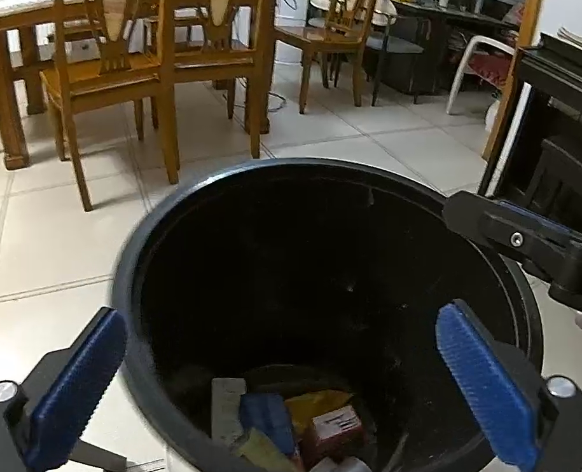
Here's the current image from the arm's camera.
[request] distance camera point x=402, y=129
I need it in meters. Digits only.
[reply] 2.37
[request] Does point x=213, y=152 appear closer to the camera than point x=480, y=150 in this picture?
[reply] yep
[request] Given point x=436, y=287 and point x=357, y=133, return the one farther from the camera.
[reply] point x=357, y=133
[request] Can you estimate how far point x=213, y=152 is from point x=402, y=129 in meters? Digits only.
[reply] 1.24
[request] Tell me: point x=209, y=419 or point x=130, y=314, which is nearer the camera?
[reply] point x=130, y=314
